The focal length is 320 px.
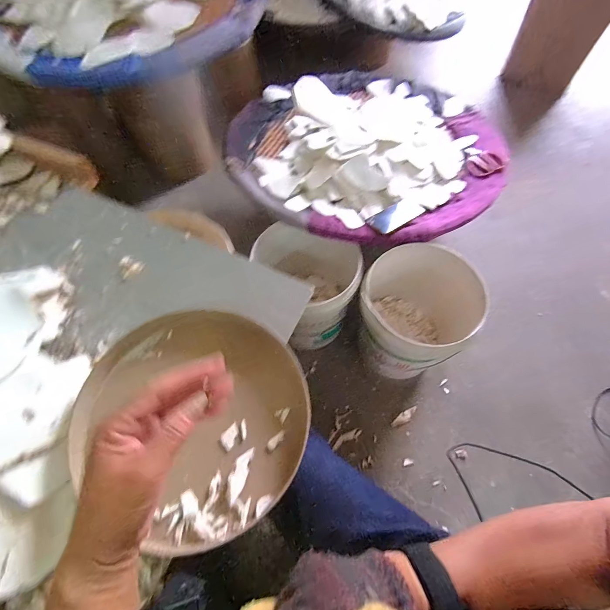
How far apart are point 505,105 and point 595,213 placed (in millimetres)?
749

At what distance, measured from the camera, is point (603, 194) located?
3.963 ft

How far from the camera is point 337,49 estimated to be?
146.4cm

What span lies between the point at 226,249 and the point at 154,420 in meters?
0.410

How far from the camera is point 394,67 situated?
1.437 metres

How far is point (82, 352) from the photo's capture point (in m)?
0.496

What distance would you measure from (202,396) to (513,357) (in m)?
1.046

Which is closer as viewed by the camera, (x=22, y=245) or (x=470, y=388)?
(x=22, y=245)

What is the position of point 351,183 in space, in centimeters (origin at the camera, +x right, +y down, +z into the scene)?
(13.0, -34.0, 88.2)

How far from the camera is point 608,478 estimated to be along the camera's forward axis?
83.6cm

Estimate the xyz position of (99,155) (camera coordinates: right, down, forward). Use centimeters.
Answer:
(-83.5, -60.8, 128.5)

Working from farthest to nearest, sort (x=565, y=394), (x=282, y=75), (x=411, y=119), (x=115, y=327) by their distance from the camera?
(x=282, y=75) > (x=411, y=119) > (x=565, y=394) > (x=115, y=327)

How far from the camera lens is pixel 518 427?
3.024 ft

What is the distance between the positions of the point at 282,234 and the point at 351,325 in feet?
1.256

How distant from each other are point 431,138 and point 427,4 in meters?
0.933

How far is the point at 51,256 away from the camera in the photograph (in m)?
0.577

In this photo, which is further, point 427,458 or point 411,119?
point 411,119

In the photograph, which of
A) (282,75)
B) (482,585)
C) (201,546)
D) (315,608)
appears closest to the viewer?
(315,608)

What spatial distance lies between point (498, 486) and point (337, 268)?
0.763 metres

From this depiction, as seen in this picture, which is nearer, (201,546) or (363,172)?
(201,546)

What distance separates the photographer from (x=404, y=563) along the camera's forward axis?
275mm

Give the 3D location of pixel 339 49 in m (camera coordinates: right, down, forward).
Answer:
(0.158, -1.185, 1.461)

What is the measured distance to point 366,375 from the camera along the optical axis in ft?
3.237
